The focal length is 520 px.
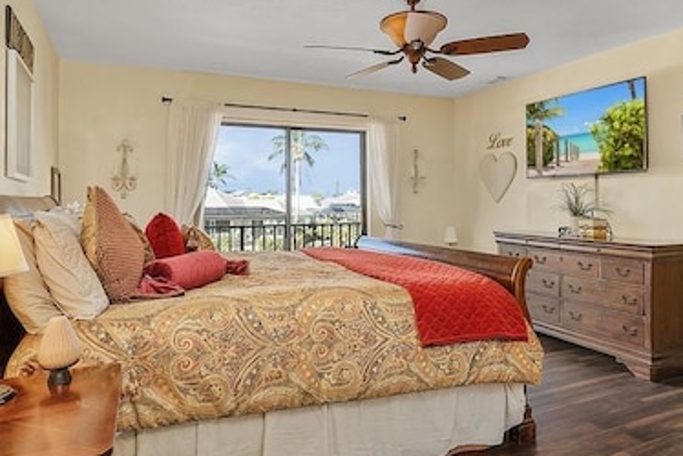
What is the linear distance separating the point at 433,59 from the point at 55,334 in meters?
2.63

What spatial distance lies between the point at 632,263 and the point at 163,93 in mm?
4455

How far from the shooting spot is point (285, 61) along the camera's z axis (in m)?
4.79

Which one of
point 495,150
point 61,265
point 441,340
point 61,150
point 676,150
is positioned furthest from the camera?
point 495,150

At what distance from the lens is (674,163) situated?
3886 mm

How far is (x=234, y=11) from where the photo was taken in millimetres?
3618

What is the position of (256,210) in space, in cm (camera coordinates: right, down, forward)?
(-91, -19, 574)

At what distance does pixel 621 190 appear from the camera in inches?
170

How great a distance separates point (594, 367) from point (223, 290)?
2936 millimetres

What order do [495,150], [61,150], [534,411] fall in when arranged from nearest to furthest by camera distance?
[534,411], [61,150], [495,150]

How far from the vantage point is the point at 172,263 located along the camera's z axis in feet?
8.02

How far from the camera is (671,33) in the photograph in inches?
152

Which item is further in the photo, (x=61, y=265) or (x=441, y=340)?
(x=441, y=340)

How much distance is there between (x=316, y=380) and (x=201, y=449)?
0.50m

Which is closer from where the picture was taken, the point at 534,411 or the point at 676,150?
the point at 534,411

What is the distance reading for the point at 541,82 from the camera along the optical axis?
16.8ft

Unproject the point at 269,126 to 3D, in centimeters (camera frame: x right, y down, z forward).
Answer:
(-77, -111, 568)

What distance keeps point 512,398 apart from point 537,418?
0.50m

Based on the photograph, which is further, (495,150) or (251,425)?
(495,150)

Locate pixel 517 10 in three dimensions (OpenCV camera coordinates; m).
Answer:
(1.23, -1.51, 3.49)

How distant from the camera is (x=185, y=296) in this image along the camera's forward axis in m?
2.19

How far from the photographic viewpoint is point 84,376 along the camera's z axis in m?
1.64

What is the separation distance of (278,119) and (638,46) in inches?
137
